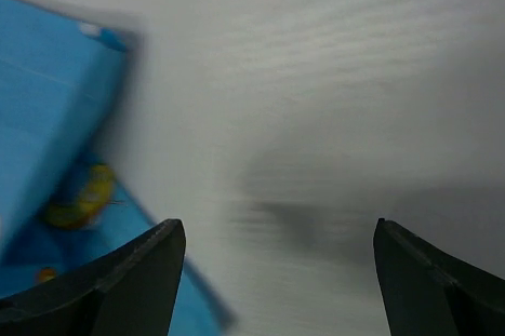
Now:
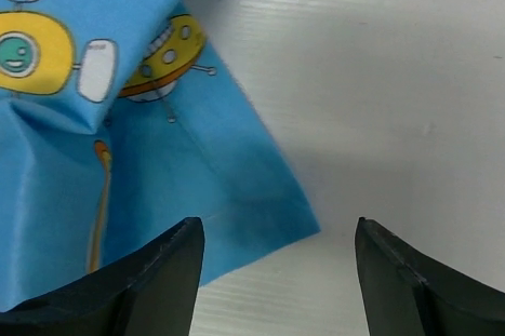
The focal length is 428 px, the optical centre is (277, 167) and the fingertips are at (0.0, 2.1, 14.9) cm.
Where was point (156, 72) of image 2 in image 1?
[84, 210]
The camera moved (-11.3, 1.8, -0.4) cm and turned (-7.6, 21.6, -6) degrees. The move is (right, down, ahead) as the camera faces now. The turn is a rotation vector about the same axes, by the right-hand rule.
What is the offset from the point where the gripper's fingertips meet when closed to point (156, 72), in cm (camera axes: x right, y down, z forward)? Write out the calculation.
Match in image 1: (84, 210)
Lens distortion: small
With the camera's turn undone = (84, 210) rotated by (7.6, -21.6, 6) degrees = (-165, 120)
Parallax in x = -165 − 156 = -321 px
Pixels from centre = -165 − 277 = -442 px
Depth = (focal length × move right − pixels from centre × move ahead) ÷ parallax = (428 × (-11.3) − (-442) × (-0.4)) ÷ (-321) = (-4836.4 − 176.8) ÷ (-321) = -5013.2 ÷ (-321) = 15.6 cm
Right of the camera = (x − centre x) × depth ÷ focal length = (156 − 277) × 15.6 ÷ 428 = -4.4 cm
Down from the camera = (y − centre y) × depth ÷ focal length = (72 − 167) × 15.6 ÷ 428 = -3.5 cm
Offset = (right, down, depth) − fingertips = (-4.4, -3.5, 15.6) − (0.0, 2.1, 14.9) = (-4.4, -5.6, 0.7) cm
Between the fingers? no
